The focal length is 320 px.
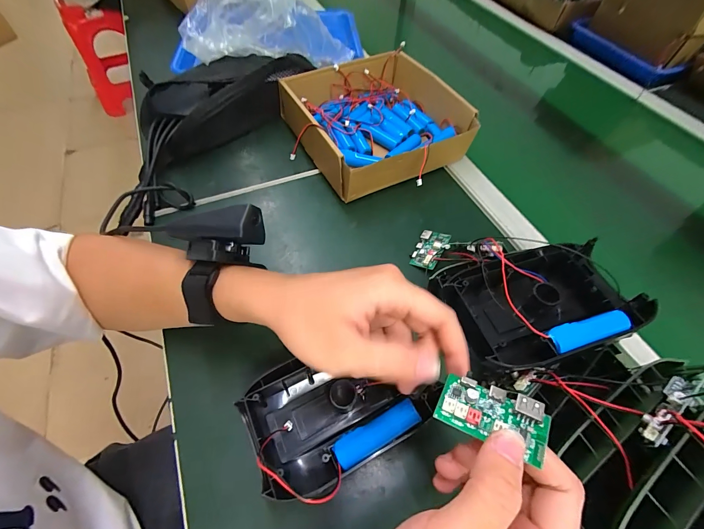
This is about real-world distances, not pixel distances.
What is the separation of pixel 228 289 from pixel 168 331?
126mm

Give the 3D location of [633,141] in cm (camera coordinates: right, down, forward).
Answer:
(70.0, -30.6, 79.6)

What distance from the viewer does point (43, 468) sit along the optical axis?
0.828ft

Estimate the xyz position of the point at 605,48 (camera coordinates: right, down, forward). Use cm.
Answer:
(51.8, -44.1, 65.4)

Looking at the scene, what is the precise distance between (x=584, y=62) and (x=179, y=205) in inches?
33.70

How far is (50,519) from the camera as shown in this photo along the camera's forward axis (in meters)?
0.233

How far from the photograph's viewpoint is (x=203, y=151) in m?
0.449

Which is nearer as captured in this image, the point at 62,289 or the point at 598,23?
the point at 62,289

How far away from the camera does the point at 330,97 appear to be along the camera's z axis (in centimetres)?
50.7

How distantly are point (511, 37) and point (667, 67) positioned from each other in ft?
1.219

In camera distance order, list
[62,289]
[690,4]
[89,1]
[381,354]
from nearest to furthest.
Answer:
[381,354]
[62,289]
[690,4]
[89,1]

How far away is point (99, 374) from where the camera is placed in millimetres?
964

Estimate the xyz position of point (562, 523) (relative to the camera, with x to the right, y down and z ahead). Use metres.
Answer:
(0.098, 0.120, 0.148)

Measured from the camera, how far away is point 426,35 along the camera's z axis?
3.411 feet

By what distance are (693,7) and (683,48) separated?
0.204 feet

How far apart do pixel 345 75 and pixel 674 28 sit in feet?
1.970

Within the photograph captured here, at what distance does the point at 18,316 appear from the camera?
22.5 cm

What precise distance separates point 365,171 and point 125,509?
424 millimetres

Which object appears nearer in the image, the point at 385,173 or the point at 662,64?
the point at 385,173

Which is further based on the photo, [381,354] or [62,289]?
[62,289]

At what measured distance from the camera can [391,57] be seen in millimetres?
503

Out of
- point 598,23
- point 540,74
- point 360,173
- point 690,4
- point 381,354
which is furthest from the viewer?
point 540,74

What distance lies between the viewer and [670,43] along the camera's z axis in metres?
0.573
